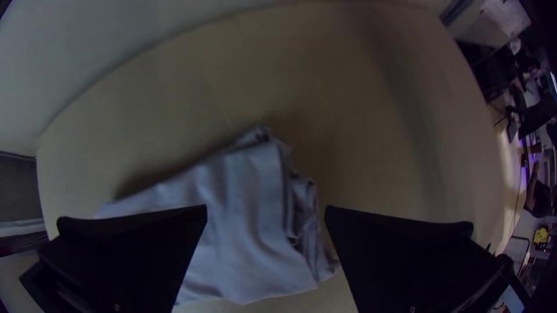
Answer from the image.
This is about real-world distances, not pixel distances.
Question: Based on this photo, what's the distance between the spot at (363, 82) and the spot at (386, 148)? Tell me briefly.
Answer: Close to 11.0 centimetres.

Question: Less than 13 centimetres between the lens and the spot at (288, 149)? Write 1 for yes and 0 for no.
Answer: 0

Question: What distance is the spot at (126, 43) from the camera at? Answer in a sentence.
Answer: The depth is 25.3 centimetres.

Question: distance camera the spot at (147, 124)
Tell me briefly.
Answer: Depth: 26.3 centimetres.

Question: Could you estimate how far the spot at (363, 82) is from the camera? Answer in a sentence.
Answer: The camera is 27.2 centimetres from the spot at (363, 82).

